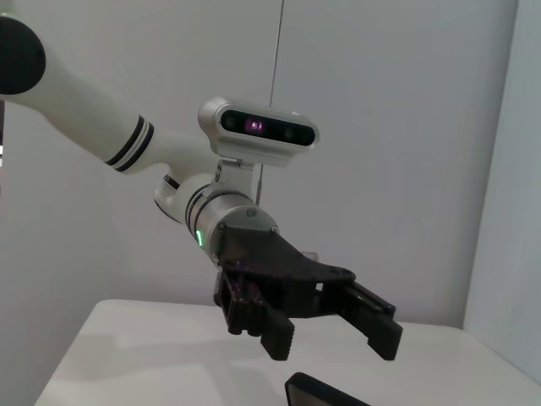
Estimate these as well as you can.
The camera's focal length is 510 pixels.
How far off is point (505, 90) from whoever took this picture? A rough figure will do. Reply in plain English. I'd say 802 millimetres.
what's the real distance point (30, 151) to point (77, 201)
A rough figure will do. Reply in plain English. ~94 millimetres
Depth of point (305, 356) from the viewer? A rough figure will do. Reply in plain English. Looks like 652 millimetres.
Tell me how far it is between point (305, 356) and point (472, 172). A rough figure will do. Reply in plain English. 411 millimetres or so.
